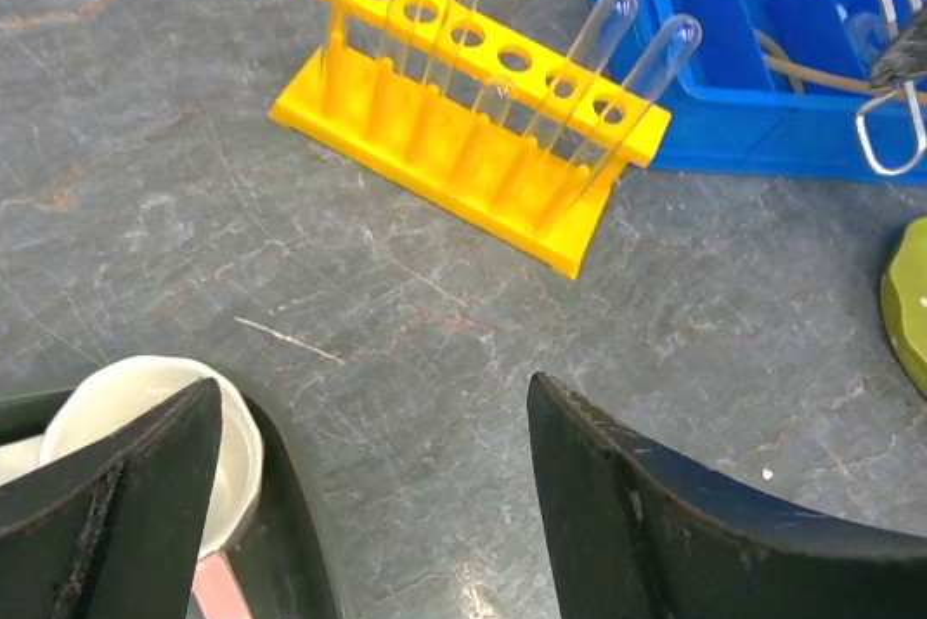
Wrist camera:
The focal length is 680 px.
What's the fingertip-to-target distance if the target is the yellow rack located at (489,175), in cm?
33.7
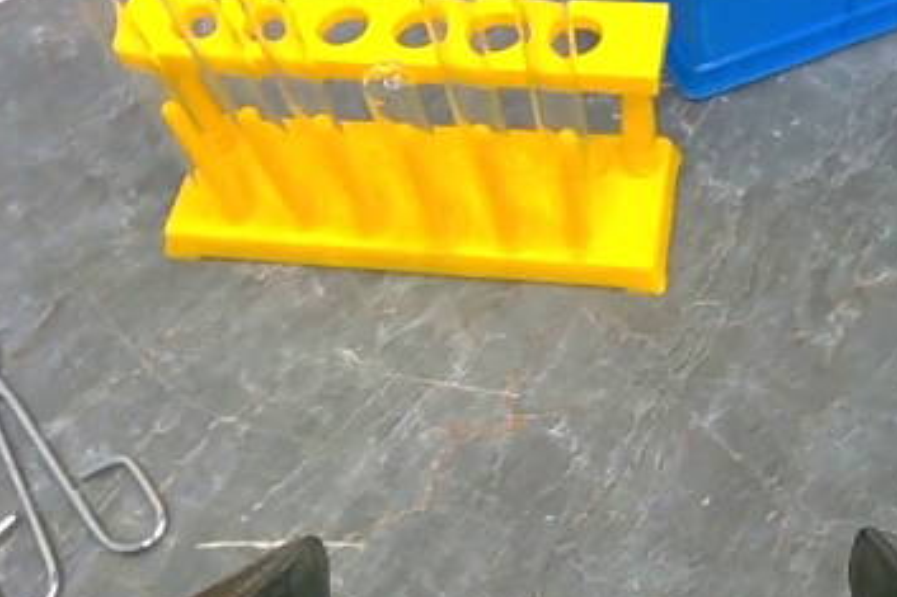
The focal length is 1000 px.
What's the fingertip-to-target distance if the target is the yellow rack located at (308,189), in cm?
35.4
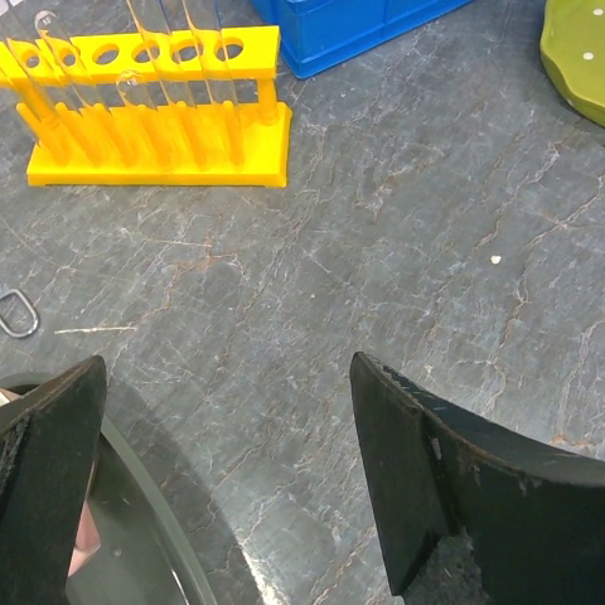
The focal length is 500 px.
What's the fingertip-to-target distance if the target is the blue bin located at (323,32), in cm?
36.5
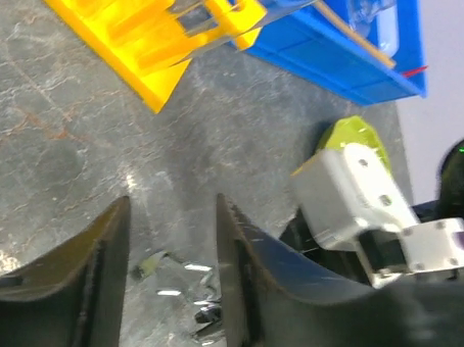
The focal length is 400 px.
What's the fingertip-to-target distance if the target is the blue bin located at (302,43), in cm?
31.5
